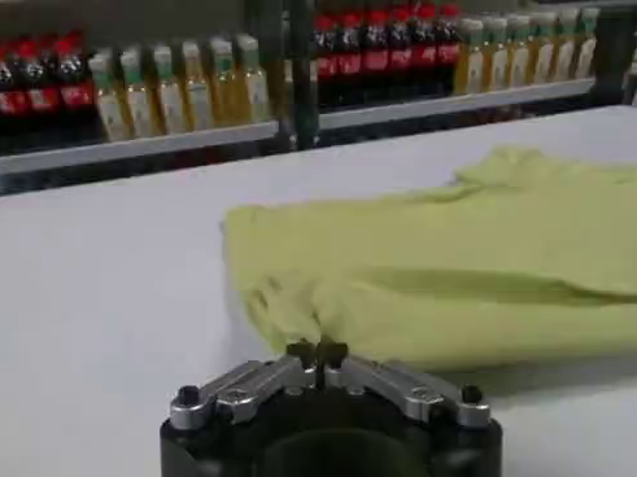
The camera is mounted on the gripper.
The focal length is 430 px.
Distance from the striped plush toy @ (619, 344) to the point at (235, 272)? I can't find the striped plush toy in this picture.
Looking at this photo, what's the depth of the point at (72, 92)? 97.2 centimetres
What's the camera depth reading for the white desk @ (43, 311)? 32.5 centimetres
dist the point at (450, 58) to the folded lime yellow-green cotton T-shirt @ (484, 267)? 105.1 centimetres
